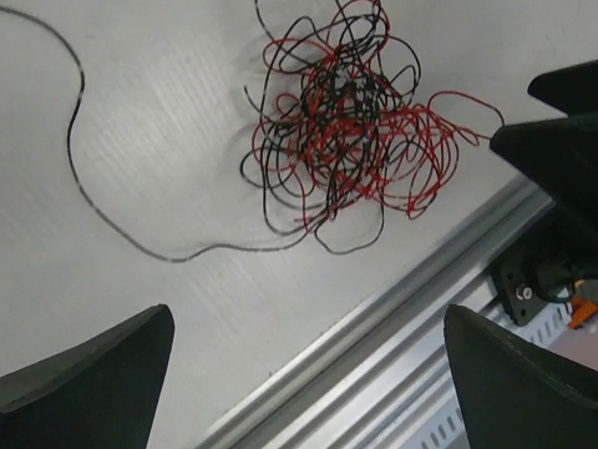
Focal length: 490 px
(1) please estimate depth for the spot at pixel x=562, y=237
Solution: I'd say 420 mm.
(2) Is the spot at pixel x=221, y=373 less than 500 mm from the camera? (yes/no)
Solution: Yes
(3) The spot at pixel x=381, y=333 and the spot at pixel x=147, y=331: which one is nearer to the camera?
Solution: It looks like the spot at pixel x=147, y=331 is nearer.
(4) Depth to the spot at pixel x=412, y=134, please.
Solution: 346 mm from the camera.
